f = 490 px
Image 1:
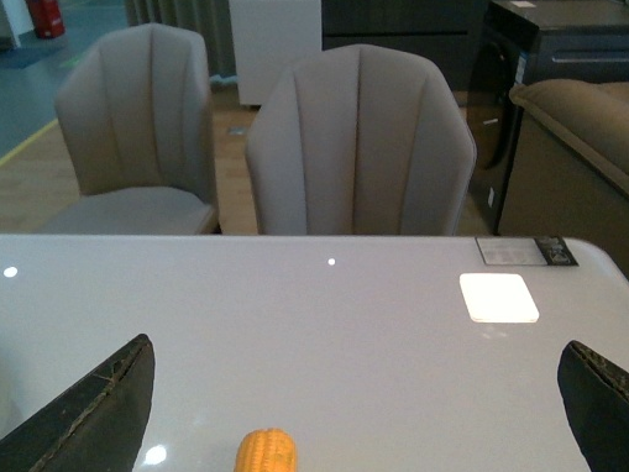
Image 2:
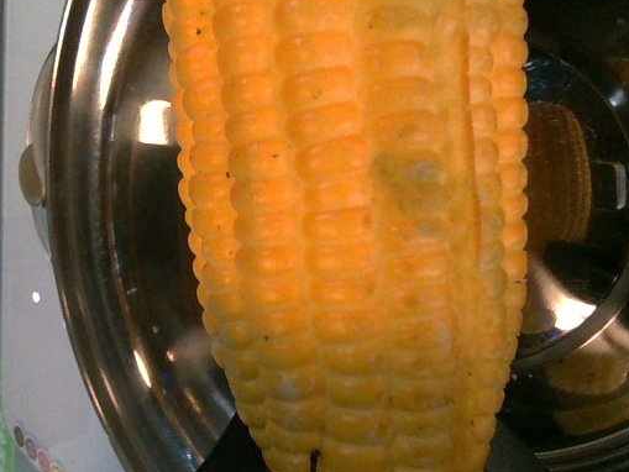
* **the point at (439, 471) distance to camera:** 6.1 cm
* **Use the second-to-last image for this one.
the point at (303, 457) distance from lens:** 44.1 cm
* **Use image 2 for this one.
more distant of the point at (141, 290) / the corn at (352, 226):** The point at (141, 290)
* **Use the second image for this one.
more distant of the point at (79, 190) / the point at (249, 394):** The point at (79, 190)
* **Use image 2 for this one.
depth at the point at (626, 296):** 16.8 cm
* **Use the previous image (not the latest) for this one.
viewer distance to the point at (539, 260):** 73.3 cm
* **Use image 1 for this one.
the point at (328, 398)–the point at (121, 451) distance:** 45.1 cm
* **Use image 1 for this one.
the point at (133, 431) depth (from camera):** 8.9 cm
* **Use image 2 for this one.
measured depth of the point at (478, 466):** 6.4 cm
